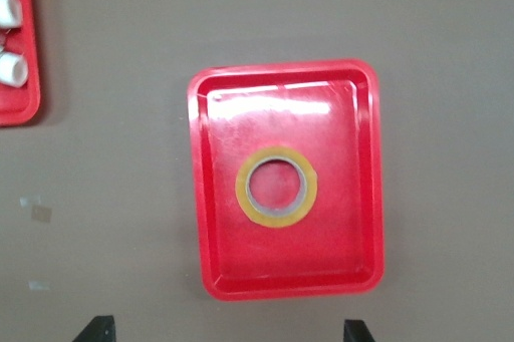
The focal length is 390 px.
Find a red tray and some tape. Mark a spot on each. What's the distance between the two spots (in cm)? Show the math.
Red tray: at (308, 114), depth ≈ 56.7 cm
Tape: at (286, 216), depth ≈ 55.3 cm
Offset in the image plane ≈ 15.1 cm
Depth offset = 56.7 − 55.3 = 1.4 cm
Total distance = √(offset in the image plane² + depth offset²) = √(15.1² + 1.4²) = 15.2 cm
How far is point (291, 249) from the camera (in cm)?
58.9
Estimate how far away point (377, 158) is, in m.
0.551
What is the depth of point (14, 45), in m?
0.548
